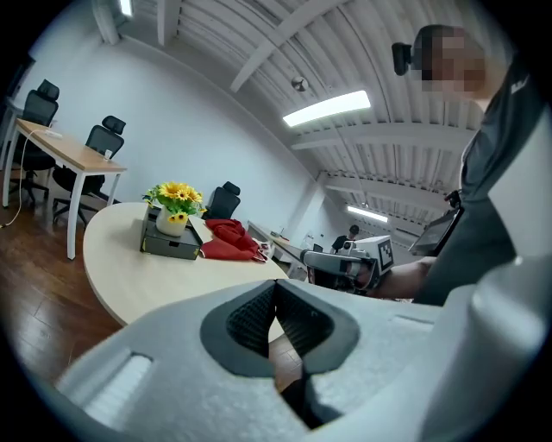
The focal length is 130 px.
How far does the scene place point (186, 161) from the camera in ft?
5.959

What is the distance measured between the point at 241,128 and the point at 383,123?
233.6cm

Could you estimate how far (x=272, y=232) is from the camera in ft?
7.933

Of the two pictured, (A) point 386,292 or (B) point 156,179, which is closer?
(A) point 386,292

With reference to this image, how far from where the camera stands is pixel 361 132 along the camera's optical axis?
1.520 m

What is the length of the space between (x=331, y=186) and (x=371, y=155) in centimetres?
141.0

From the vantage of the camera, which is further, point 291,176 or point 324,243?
point 324,243

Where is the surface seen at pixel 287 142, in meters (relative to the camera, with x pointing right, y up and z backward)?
(0.251, 1.694, -2.616)

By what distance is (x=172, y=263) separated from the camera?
1.104 feet

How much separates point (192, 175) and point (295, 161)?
2.228 metres

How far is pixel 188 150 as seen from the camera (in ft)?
5.809

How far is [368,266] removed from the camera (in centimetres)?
18.7

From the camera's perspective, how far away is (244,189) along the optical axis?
8.279 ft

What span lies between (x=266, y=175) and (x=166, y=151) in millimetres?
1907

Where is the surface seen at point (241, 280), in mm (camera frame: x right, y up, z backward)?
(-137, -242, -475)

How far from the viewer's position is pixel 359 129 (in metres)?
1.554

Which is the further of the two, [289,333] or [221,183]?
[221,183]
